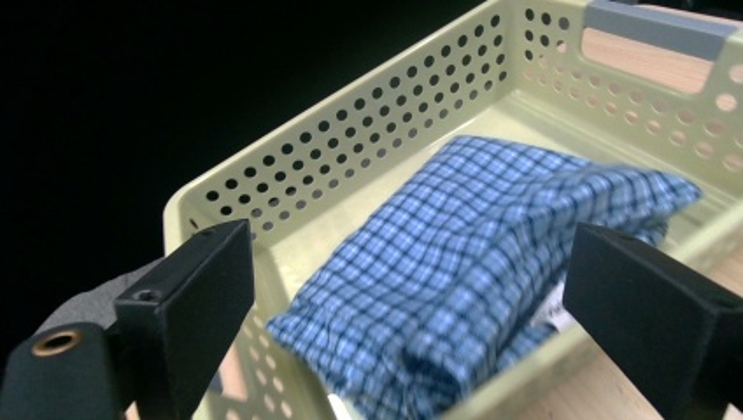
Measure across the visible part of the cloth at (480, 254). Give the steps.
Real size ≈ 18.4 cm
Opposite edges: (326, 386), (589, 162)
Size in pixels = √((589 − 326)² + (386 − 162)²) = 345 px
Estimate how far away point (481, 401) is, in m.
0.12
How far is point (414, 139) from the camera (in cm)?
30.9
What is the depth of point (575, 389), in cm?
18.3
